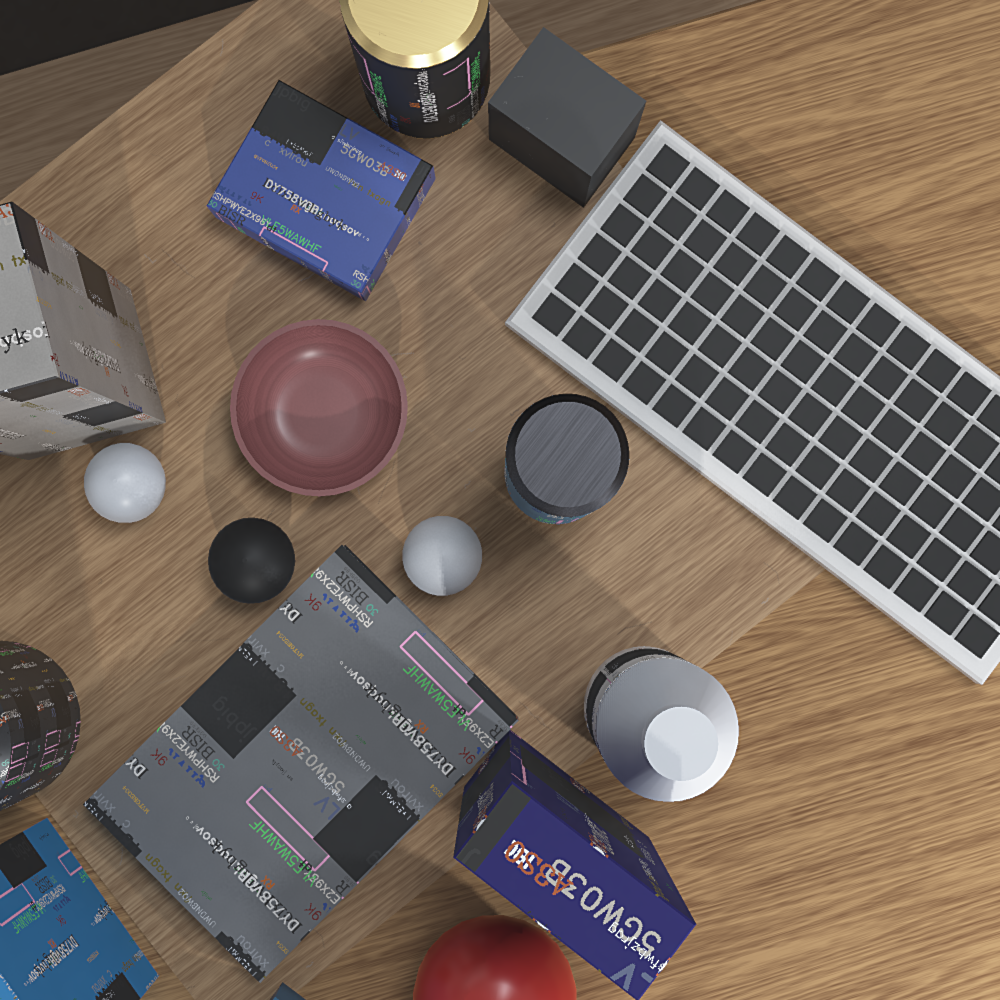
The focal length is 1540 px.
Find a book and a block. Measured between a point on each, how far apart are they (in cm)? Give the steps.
Book: at (301, 762), depth ≈ 76.4 cm
Block: at (564, 117), depth ≈ 73.0 cm
Offset in the image plane ≈ 33.7 cm
Depth offset = 76.4 − 73.0 = 3.4 cm
Straight-line distance = √(offset in the image plane² + depth offset²) = √(33.7² + 3.4²) = 33.9 cm
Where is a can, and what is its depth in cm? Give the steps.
Position in the image: (565, 458)
Edges: (507, 485), (622, 428)
Size in the image = √((622 − 507)² + (485 − 428)²) = 128 px
Physical size ≈ 5.4 cm
Distance from the camera = focal length × physical size / size in the image = 1540 × 5.4 / 128 = 65.0 cm
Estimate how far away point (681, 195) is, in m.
0.777
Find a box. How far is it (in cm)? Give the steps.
Position in the image: (322, 190)
Edges: (241, 145), (402, 235)
Size in the image = √((402 − 241)² + (235 − 145)²) = 184 px
Physical size ≈ 9.2 cm
Distance from the camera = focal length × physical size / size in the image = 1540 × 9.2 / 184 = 77.0 cm
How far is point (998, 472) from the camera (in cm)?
77.1
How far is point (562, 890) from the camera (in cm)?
59.2
